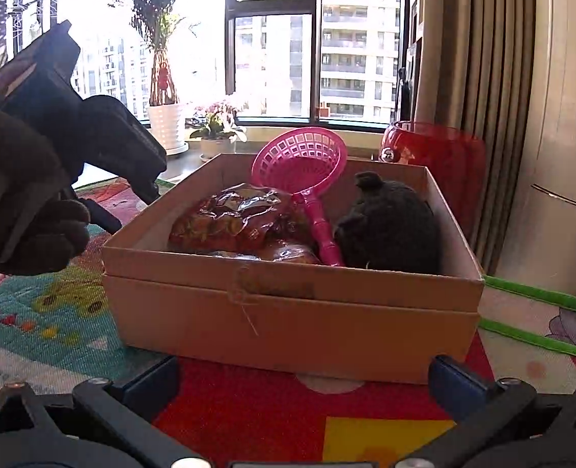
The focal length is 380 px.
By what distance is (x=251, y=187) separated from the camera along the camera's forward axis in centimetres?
30.0

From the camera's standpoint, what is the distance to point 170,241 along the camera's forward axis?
270 millimetres

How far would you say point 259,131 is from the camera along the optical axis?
2927 mm

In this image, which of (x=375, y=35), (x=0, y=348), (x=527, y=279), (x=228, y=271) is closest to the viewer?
(x=228, y=271)

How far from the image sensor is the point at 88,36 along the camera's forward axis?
290.7cm

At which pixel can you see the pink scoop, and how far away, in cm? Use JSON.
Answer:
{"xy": [301, 163], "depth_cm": 33.2}

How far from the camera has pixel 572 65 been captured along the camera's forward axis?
2.063ft

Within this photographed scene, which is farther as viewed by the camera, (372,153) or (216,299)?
(372,153)

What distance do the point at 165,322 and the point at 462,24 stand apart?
106.6 cm

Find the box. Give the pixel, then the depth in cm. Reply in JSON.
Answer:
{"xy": [292, 299], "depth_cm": 17.8}

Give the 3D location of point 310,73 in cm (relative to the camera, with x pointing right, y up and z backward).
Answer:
(16.2, 125.4, -278.4)

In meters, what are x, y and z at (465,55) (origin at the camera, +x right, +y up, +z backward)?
(0.481, 0.508, -0.895)

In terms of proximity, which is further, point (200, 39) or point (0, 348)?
point (200, 39)

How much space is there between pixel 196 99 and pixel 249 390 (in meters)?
3.041

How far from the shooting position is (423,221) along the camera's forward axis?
245 mm

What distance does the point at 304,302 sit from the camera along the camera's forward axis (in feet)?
0.582

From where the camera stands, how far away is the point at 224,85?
9.567 ft

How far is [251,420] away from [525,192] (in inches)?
38.72

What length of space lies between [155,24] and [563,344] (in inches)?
122.92
